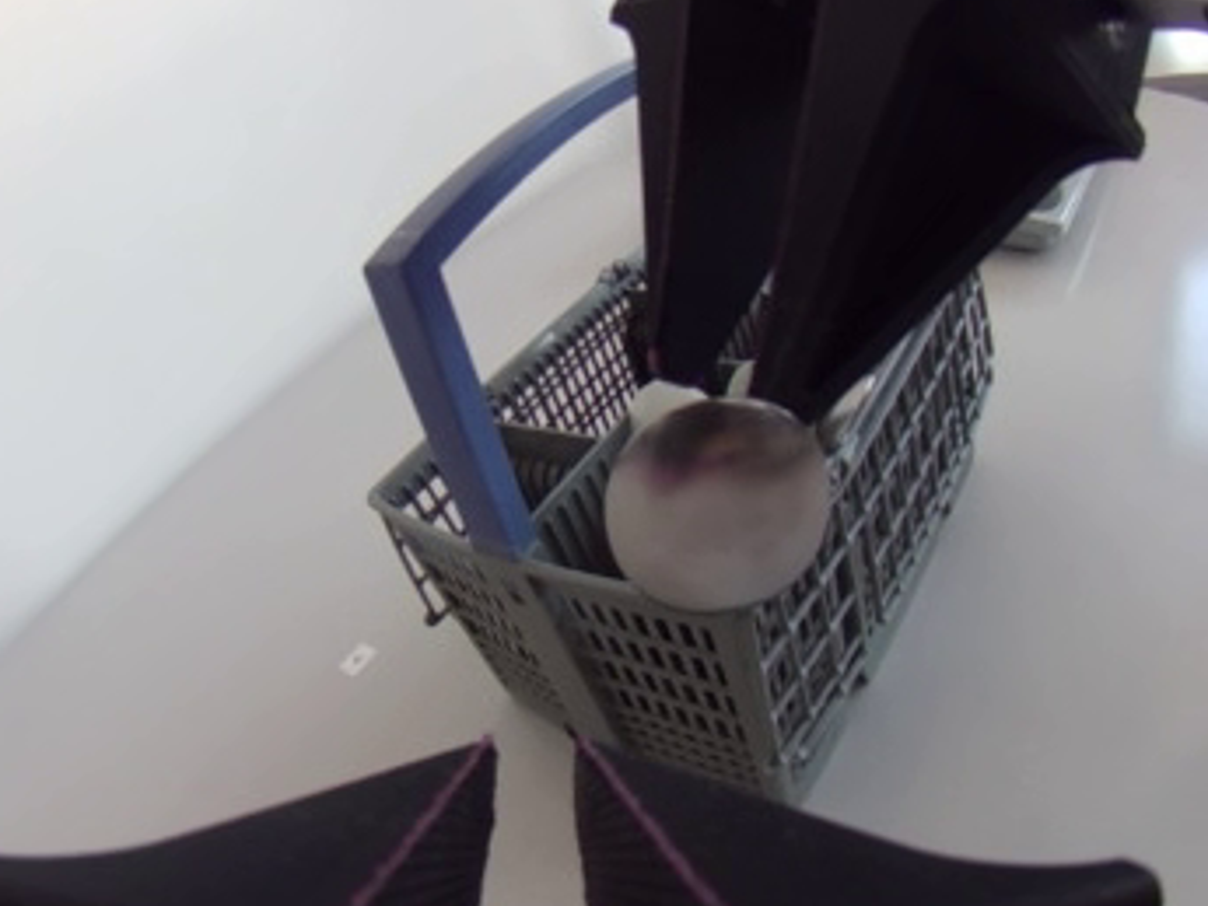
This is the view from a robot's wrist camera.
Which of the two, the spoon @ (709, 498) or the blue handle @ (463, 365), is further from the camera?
the blue handle

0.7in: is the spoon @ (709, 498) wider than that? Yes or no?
yes

